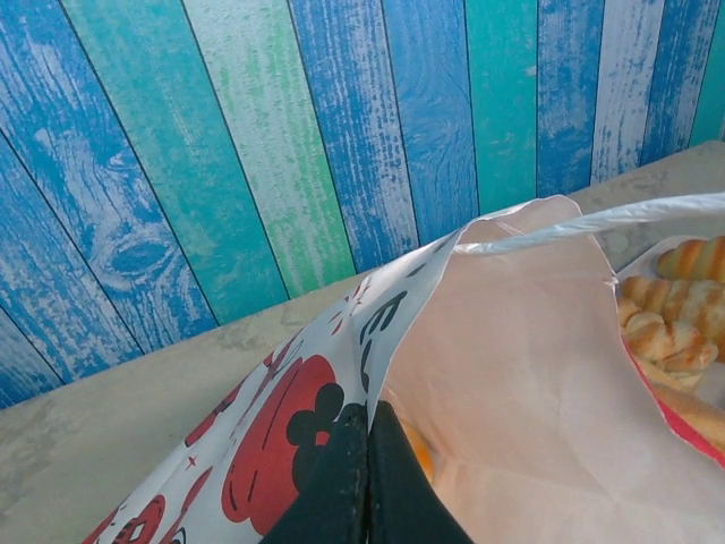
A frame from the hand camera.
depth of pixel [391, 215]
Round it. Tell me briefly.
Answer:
About 57 cm from the camera.
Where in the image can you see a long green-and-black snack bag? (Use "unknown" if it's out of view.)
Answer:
unknown
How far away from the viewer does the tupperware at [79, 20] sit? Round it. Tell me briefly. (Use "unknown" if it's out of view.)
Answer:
unknown
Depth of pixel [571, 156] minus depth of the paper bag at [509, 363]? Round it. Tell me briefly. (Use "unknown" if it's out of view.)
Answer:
Estimated 47 cm.
